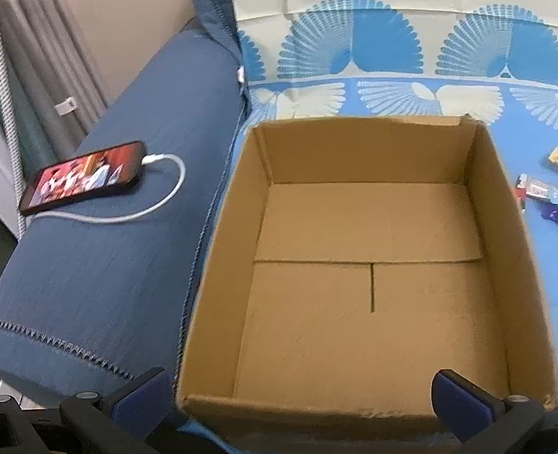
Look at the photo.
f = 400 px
> Need depth of the spot at 228,43 from the camera. Measure in cm. Roughly is fine. Say it as you would aloud.
sixty-seven centimetres
> Tell me the distance from the camera to the phone at 82,177. Measure in cm. Roughly is fine. Say it as you would aloud.
forty centimetres
> Check whether the distance from the camera to the spot at 318,412 exceeds 10 centimetres.
yes
> What's the camera's distance to the spot at 341,40? Measure in cm. Roughly is fine. Say it as you would aloud.
sixty-six centimetres
> The spot at 508,323 vs the spot at 469,259: is the first one farther from the camera?
no
